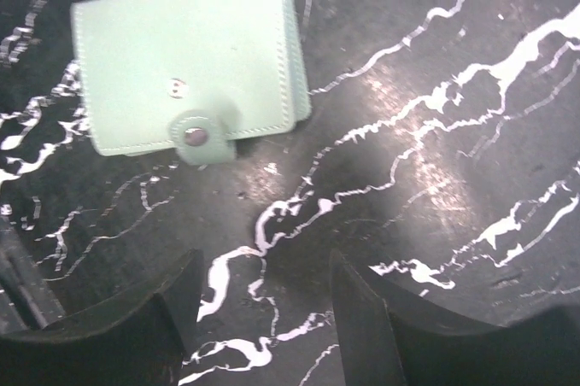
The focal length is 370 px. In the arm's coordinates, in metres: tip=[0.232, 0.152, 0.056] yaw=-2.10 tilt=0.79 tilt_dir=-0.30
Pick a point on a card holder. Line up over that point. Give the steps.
Card holder: pixel (196, 80)
Where the gripper would land: (284, 236)
Error right in the picture ≈ -0.035 m
Error up in the picture ≈ 0.074 m
Picture right, in the arm's axes = (cos(yaw), sin(yaw)) = (cos(-2.10), sin(-2.10)) = (-0.505, -0.863)
Picture up, in the arm's axes = (-sin(yaw), cos(yaw)) = (0.863, -0.505)
Move = error right * picture right + error up * picture up = -0.035 * (-0.505, -0.863) + 0.074 * (0.863, -0.505) = (0.082, -0.007) m
Target = tip + move = (0.232, 0.152) + (0.082, -0.007) = (0.314, 0.145) m
Distance to move = sqrt(0.082^2 + (-0.007)^2) = 0.082 m
Already lined up (within 0.02 m)? 0.082 >= 0.02, so no
